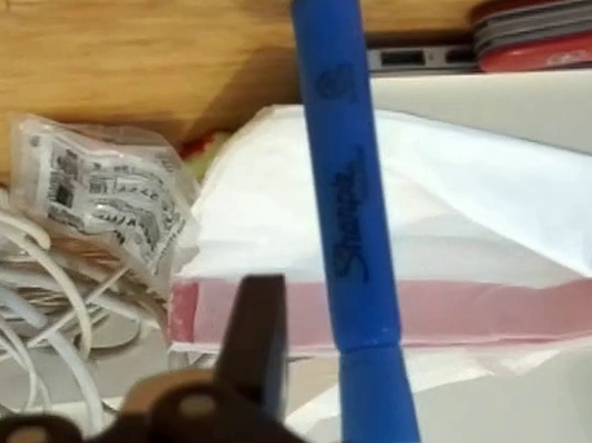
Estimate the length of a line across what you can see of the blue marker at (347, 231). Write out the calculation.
Actual span ≈ 1.6 cm
Edge pixels: (320, 235), (388, 225)
Span in pixels = sqrt((388 - 320)^2 + (235 - 225)^2) = 69 px
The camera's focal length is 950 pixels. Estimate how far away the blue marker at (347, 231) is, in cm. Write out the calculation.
Distance = focal length * actual span / span in pixels = 950 * 1.6 / 69 = 22.0 cm
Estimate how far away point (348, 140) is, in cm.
22.3
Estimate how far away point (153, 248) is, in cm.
33.3
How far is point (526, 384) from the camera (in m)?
0.59
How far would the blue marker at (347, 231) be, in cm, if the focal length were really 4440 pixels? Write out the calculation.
Distance = focal length * actual span / span in pixels = 4440 * 1.6 / 69 = 103.0 cm
